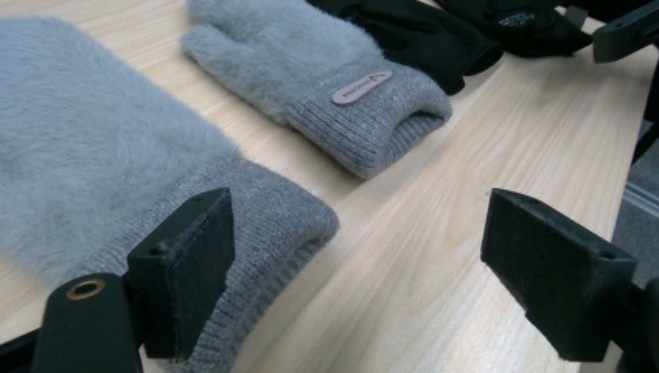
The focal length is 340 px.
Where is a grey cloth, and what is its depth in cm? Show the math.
Position in the image: (111, 153)
Opposite edges: (57, 284), (182, 106)
Size in pixels = √((182 − 57)² + (284 − 106)²) = 218 px
True size ≈ 9.5 cm
Distance = focal length × true size ÷ size in pixels = 340 × 9.5 ÷ 218 = 14.8 cm
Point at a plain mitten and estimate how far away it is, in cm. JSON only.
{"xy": [533, 33], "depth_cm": 29.1}
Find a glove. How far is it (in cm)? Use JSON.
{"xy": [286, 56], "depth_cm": 20.5}
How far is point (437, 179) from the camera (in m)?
0.196
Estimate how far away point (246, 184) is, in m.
0.145
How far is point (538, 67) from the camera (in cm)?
28.4
